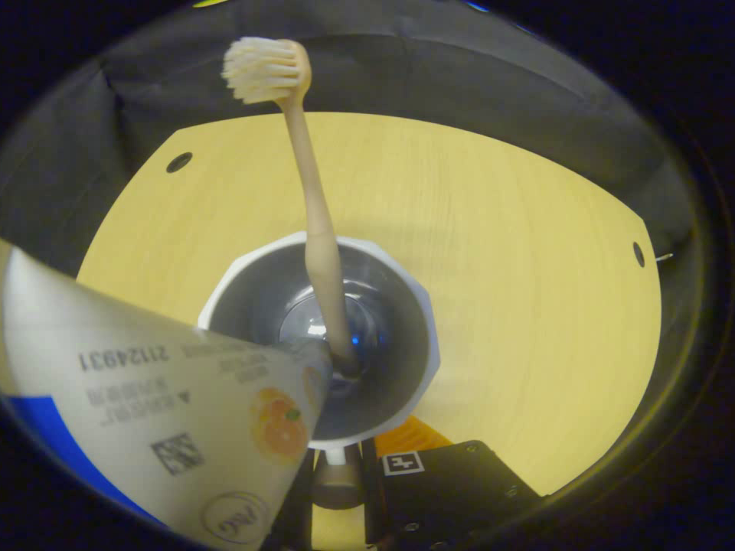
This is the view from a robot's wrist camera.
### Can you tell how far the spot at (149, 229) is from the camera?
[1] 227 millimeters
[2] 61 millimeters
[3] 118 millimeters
1

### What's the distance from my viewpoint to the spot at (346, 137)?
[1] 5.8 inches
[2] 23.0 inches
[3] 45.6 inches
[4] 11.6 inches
4

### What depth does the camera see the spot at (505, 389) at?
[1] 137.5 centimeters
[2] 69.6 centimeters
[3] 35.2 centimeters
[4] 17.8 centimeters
4

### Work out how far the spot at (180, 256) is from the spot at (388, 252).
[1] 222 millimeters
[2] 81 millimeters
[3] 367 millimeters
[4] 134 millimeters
1

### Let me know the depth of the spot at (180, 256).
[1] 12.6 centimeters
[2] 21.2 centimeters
2

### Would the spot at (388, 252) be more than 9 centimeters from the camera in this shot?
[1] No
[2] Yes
2

